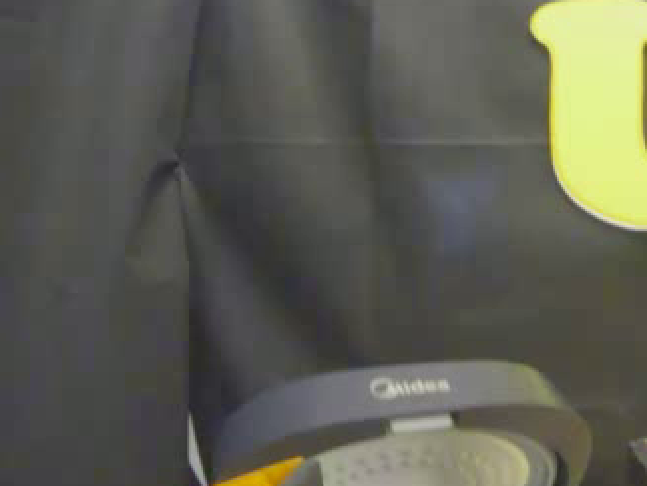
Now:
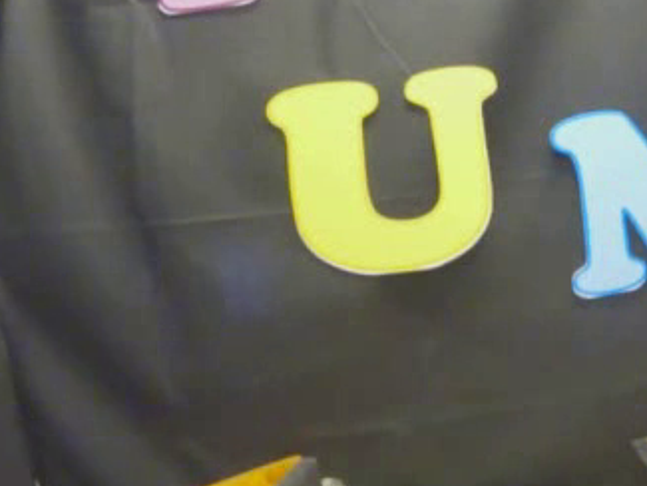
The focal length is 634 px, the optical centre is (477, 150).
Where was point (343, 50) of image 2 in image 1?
out of view
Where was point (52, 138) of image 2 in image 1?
[274, 41]
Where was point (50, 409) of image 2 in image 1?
[225, 338]
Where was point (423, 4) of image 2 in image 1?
out of view
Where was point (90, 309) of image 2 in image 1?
[293, 234]
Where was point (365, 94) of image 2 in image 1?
out of view
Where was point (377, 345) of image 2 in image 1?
[624, 312]
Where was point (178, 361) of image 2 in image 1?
[386, 302]
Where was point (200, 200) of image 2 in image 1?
[443, 122]
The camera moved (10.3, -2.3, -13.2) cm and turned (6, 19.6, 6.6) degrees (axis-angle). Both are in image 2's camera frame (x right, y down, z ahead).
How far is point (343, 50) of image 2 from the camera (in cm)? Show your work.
In image 1: out of view, so can't triangulate
Depth ~ 99.0 cm
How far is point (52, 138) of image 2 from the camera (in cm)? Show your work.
In image 1: (274, 41)
Lens distortion: too large to triangulate
Depth ~ 91.1 cm
